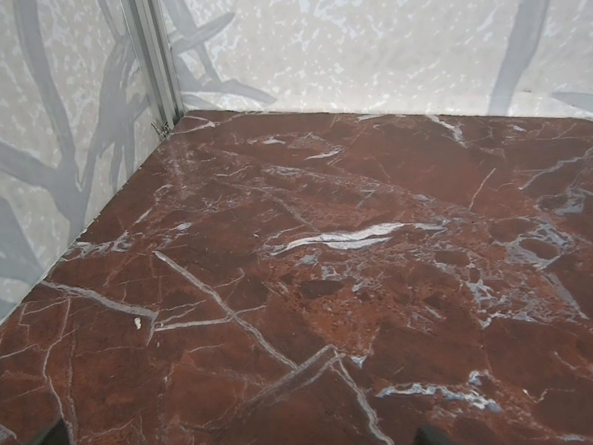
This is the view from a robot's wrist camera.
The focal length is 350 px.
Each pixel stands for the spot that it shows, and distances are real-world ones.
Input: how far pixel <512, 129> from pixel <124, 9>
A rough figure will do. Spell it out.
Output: Forty-two centimetres
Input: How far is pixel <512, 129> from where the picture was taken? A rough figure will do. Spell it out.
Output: Thirty-seven centimetres
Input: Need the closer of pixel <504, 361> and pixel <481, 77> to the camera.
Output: Pixel <504, 361>
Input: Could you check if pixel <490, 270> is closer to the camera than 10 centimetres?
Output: No
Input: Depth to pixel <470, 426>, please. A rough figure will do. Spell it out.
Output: Eighteen centimetres
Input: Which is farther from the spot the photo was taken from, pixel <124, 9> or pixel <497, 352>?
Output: Pixel <124, 9>
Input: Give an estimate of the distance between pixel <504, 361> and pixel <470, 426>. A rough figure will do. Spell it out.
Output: Four centimetres
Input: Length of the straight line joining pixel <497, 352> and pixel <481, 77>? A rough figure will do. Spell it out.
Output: Thirty centimetres
